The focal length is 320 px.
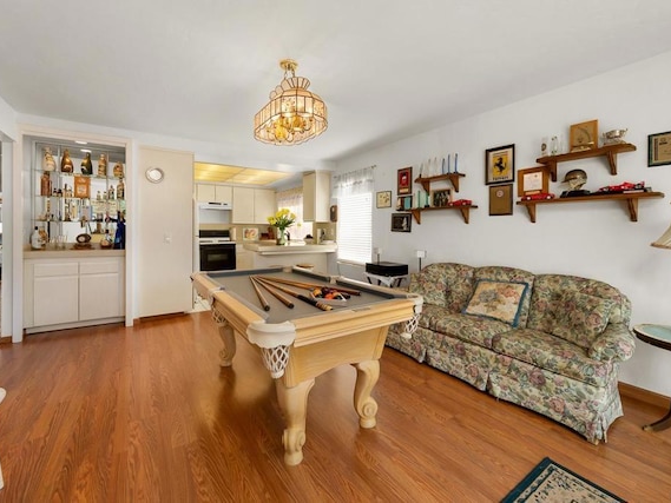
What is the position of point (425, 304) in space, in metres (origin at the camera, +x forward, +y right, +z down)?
(3.20, 0.93, 0.54)

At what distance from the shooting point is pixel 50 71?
2.63 meters

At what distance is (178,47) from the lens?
87.5 inches

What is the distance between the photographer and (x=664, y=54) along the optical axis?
2098mm

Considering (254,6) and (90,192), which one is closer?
(254,6)

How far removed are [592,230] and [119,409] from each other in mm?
3769

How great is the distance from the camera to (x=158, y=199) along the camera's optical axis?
14.2 feet

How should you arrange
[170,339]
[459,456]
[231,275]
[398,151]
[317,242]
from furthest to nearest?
[317,242] → [398,151] → [170,339] → [231,275] → [459,456]

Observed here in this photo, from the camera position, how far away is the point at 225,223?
6934mm

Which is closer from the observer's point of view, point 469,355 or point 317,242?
point 469,355

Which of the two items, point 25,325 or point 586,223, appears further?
point 25,325

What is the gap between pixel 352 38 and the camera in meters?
2.05

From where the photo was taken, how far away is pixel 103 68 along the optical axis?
8.38ft

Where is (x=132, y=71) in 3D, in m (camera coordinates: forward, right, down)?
(2.57, -1.59, -1.42)

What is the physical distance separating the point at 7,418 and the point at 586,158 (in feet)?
14.9

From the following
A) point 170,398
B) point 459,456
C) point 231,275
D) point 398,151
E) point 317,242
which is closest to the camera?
point 459,456

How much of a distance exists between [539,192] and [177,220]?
4.35 m

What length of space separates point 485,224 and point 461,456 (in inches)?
89.8

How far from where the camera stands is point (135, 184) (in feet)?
13.6

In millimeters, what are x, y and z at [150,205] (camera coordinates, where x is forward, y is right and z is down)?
(4286, -2419, -607)

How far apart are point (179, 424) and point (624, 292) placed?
3302 mm

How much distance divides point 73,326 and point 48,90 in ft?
8.70

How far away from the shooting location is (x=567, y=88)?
2595 millimetres
